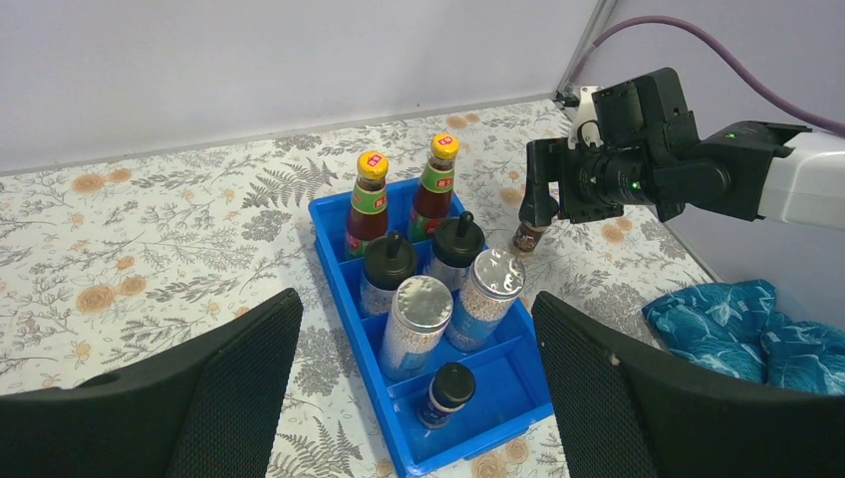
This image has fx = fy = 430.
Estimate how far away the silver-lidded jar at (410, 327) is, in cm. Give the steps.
True size: about 5.4 cm
Opposite edges: (389, 317), (438, 341)
Size in pixels = sqrt((438 - 389)^2 + (341 - 317)^2) = 55 px
Distance from the camera = focal length * true size / size in pixels = 430 * 5.4 / 55 = 42.2 cm
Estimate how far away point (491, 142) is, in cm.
81.8
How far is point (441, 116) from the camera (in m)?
0.84
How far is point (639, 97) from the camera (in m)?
0.37
